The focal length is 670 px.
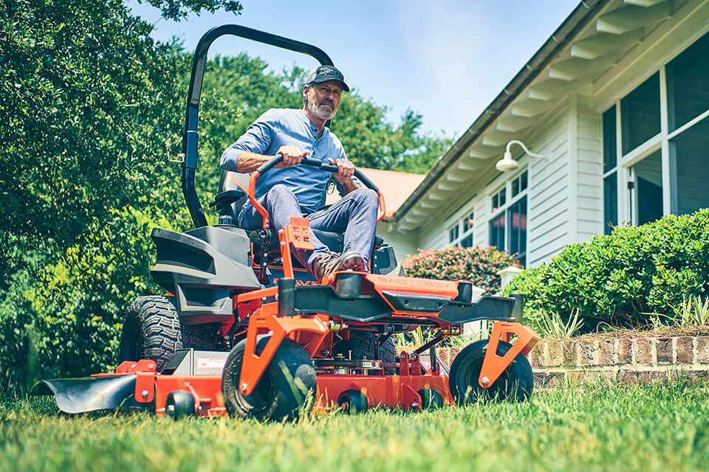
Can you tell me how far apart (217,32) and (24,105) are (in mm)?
2391

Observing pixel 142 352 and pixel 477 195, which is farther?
pixel 477 195

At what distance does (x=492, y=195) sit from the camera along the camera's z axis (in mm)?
12148

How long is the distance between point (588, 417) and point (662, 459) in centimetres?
91

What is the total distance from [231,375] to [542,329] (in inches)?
148

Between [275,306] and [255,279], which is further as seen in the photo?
[255,279]

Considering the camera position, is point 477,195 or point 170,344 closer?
point 170,344

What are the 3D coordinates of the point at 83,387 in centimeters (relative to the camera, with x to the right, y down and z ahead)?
(-135, 76, 337)

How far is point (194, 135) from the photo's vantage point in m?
4.55

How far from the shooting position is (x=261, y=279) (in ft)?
12.8

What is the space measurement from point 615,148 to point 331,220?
587 cm

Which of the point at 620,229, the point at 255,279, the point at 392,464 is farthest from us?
the point at 620,229

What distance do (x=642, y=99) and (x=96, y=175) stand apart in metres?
6.19

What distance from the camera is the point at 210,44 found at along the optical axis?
178 inches

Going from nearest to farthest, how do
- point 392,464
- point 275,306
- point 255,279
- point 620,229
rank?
1. point 392,464
2. point 275,306
3. point 255,279
4. point 620,229

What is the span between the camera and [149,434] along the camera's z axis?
2383mm

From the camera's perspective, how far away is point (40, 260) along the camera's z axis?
7324 mm

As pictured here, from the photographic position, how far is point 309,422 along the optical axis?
8.82 feet

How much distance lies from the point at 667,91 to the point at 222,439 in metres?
6.78

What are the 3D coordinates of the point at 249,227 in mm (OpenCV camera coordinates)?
(-636, -51, 4074)

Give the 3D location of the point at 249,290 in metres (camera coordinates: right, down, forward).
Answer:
(-0.59, 0.30, 3.76)

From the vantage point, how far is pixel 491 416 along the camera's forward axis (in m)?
2.80

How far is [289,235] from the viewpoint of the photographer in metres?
3.44
